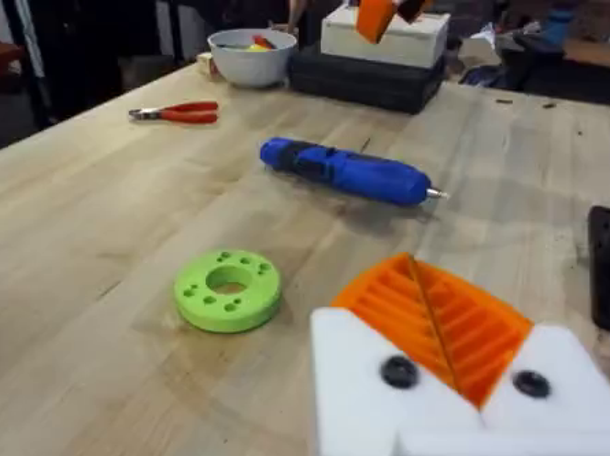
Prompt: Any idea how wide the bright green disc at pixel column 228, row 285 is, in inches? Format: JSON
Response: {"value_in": 3.3}

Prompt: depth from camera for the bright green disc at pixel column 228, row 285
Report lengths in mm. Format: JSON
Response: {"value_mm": 432}

